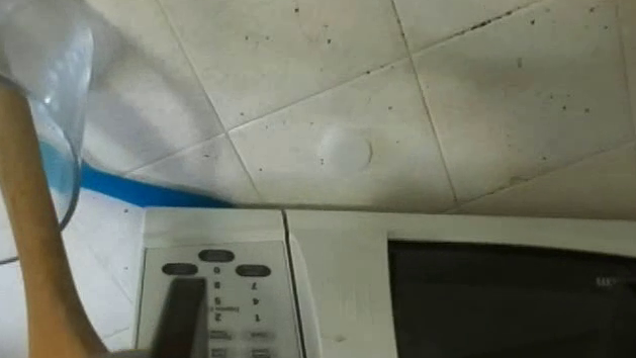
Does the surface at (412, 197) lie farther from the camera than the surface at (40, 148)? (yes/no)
Yes
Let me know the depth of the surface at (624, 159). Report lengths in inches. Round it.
18 inches
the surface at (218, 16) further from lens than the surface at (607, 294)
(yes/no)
No
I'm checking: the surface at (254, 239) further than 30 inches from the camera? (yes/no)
No
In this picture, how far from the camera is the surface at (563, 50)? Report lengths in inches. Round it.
16 inches
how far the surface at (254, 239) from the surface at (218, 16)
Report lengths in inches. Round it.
5 inches
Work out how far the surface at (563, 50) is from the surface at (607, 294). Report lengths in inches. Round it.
6 inches
